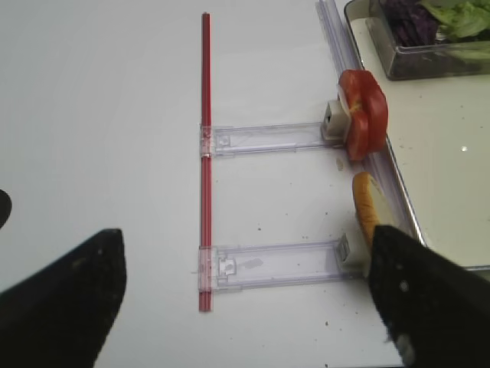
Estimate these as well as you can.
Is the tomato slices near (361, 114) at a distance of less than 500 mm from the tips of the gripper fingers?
Yes
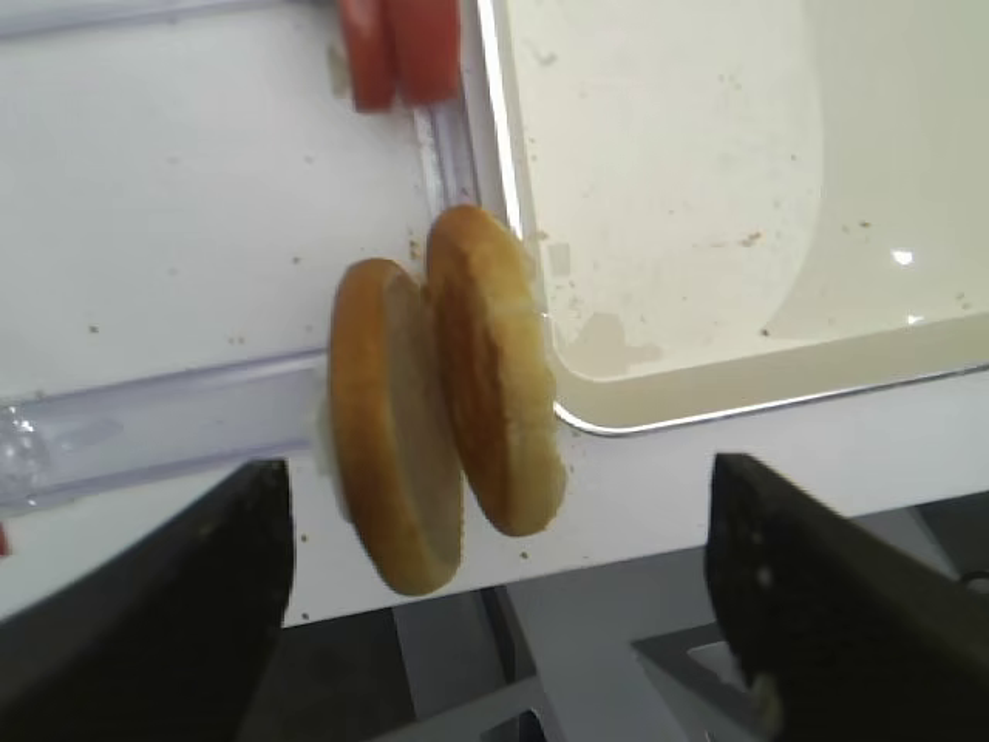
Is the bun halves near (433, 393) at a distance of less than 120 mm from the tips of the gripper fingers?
Yes
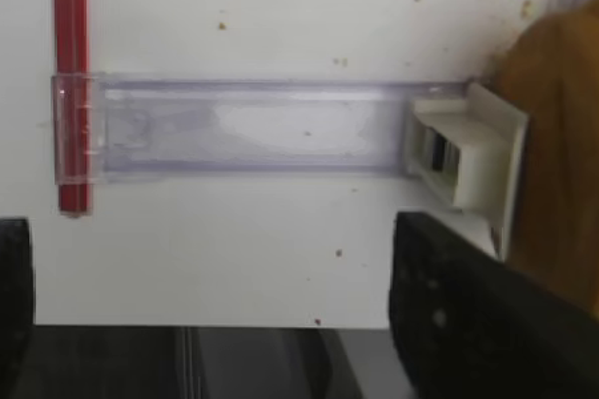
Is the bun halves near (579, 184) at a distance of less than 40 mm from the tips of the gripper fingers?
No
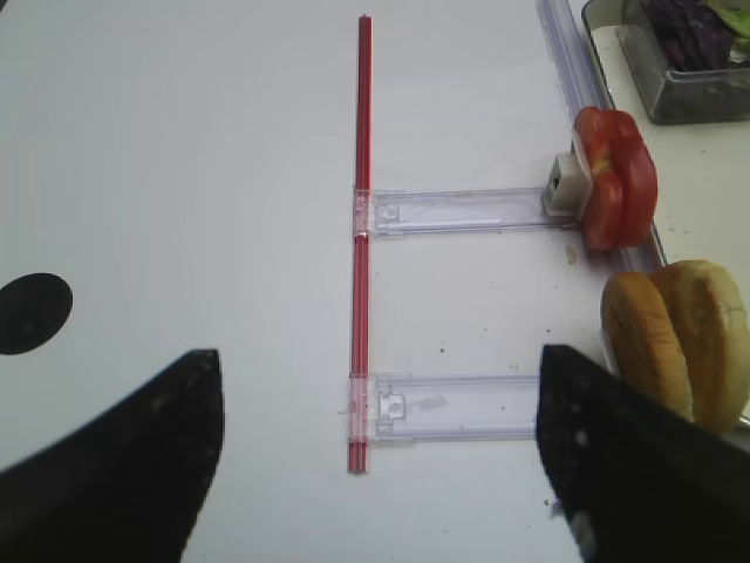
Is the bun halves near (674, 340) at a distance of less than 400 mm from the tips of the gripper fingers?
Yes
